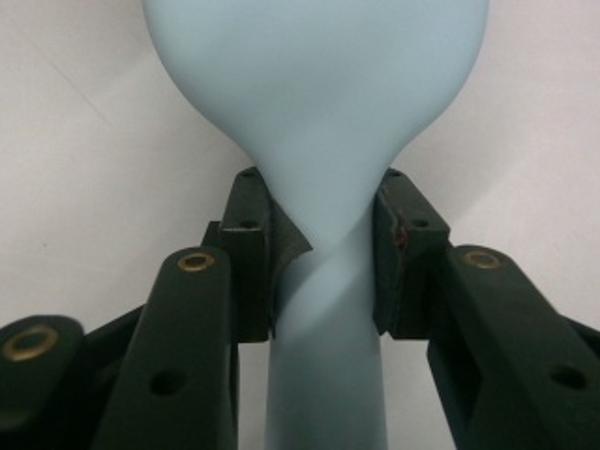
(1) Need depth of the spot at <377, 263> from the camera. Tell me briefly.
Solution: Along the camera's viewing axis, the spot at <377, 263> is 9.4 cm out.
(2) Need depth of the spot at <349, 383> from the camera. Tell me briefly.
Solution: Along the camera's viewing axis, the spot at <349, 383> is 8.5 cm out.
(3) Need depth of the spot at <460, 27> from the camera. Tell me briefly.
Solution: Along the camera's viewing axis, the spot at <460, 27> is 7.5 cm out.
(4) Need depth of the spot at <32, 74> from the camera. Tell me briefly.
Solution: Along the camera's viewing axis, the spot at <32, 74> is 14.8 cm out.
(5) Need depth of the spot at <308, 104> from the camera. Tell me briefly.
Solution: Along the camera's viewing axis, the spot at <308, 104> is 7.8 cm out.
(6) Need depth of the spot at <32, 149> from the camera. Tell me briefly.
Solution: Along the camera's viewing axis, the spot at <32, 149> is 14.4 cm out.
